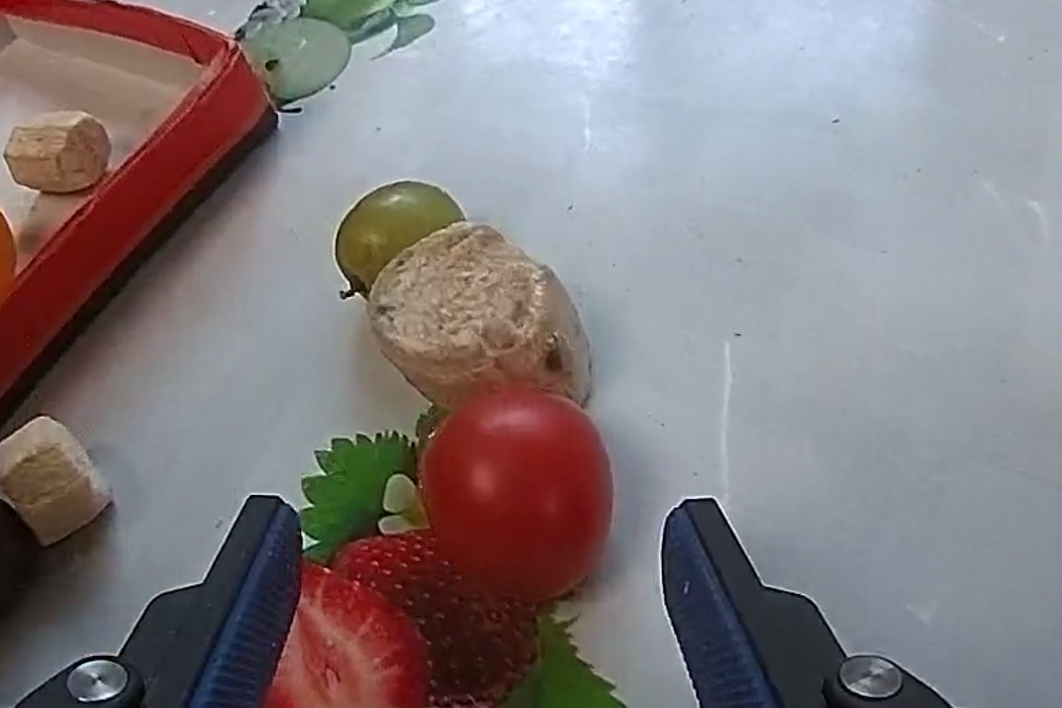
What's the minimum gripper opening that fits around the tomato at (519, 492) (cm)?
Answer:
Something like 3.1cm.
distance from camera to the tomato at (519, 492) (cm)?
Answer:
Maybe 12.5cm.
